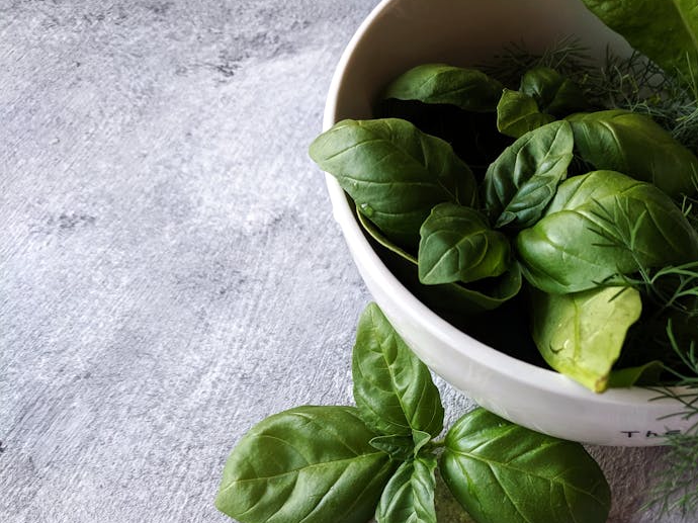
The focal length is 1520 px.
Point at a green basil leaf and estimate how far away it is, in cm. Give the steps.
Pixel: (605, 233)
Edges: (518, 251), (684, 219)
Size in pixels = sqrt((684 - 518)**2 + (251 - 219)**2) = 169 px
Real size ~ 4.4 cm
Distance = focal length * real size / size in pixels = 1520 * 4.4 / 169 = 39.6 cm
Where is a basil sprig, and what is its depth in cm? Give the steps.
Pixel: (407, 464)
Edges: (234, 449), (610, 492)
Size in pixels = sqrt((610 - 234)**2 + (492 - 449)**2) = 378 px
Real size ~ 11.2 cm
Distance = focal length * real size / size in pixels = 1520 * 11.2 / 378 = 45.0 cm
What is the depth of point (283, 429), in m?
0.455
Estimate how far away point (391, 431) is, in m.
0.457
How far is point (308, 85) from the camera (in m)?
0.552
